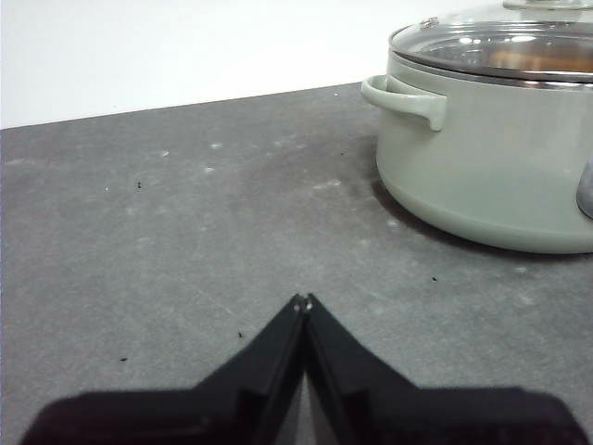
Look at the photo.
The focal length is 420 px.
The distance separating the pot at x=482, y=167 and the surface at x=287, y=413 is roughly 24 cm.
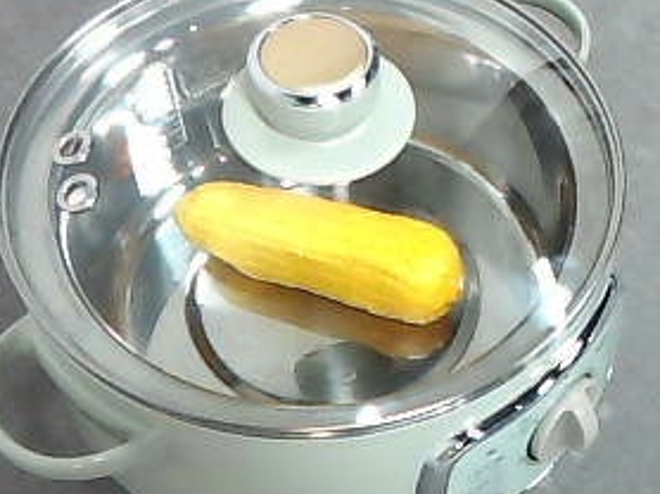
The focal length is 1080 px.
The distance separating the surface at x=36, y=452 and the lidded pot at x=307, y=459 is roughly 10 cm.
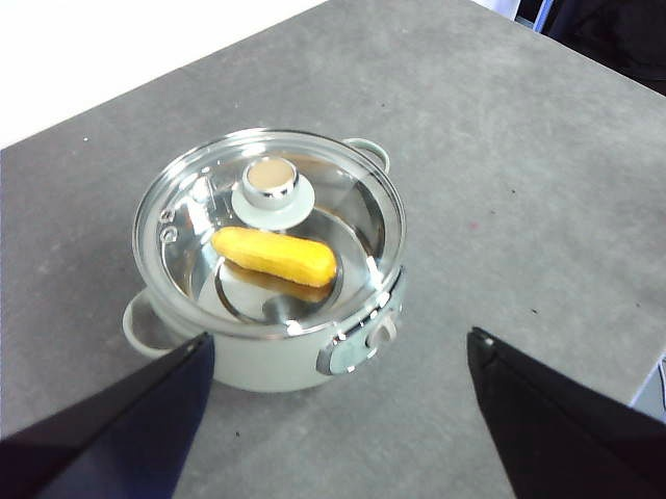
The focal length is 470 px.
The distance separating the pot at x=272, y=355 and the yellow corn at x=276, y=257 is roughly 12 cm.
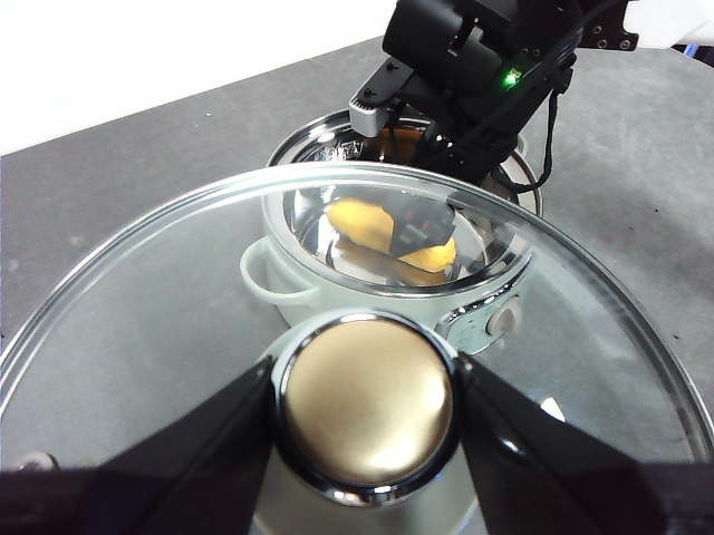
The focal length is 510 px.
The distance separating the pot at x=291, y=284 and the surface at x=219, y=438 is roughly 25 cm.
